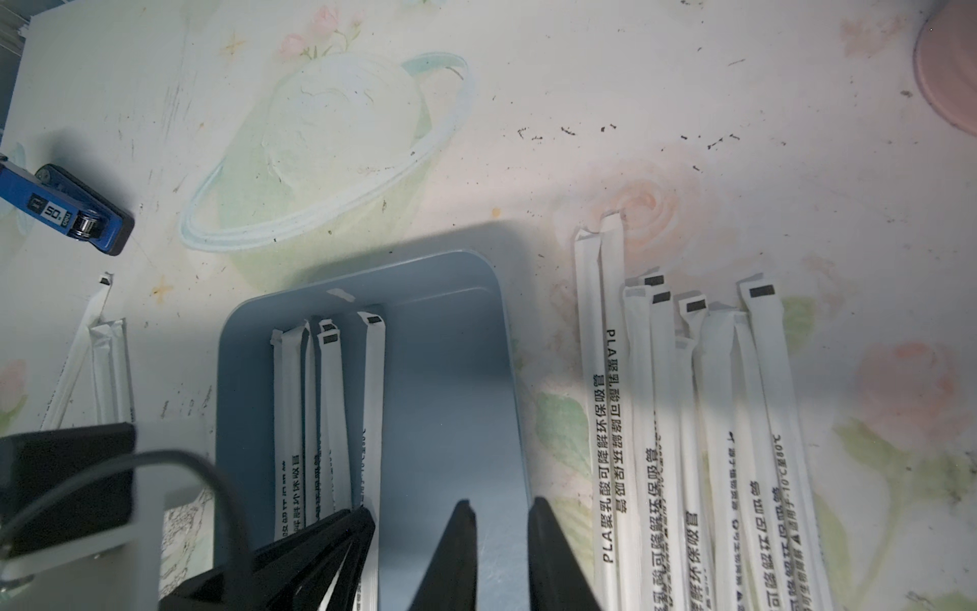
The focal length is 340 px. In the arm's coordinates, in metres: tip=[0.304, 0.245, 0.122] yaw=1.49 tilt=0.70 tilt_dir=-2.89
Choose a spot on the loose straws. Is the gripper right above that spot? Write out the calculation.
Loose straws: at (718, 413)
Going straight down, the gripper lands at: (540, 445)
Gap right in the image ≈ 0.091 m
Gap up in the image ≈ 0.019 m
Image right, in the arm's axes = (cos(yaw), sin(yaw)) = (cos(1.49), sin(1.49)) = (0.081, 0.997)
Image up, in the arm's axes = (-sin(yaw), cos(yaw)) = (-0.997, 0.081)
Move = gap right * image right + gap up * image up = 0.091 * (0.081, 0.997) + 0.019 * (-0.997, 0.081) = (-0.012, 0.092) m
Target = tip + move = (0.304, 0.245) + (-0.012, 0.092) = (0.292, 0.337) m
Length of the move = sqrt((-0.012)^2 + 0.092^2) = 0.093 m
Lined up (within 0.02 m)? 0.093 >= 0.02, so no
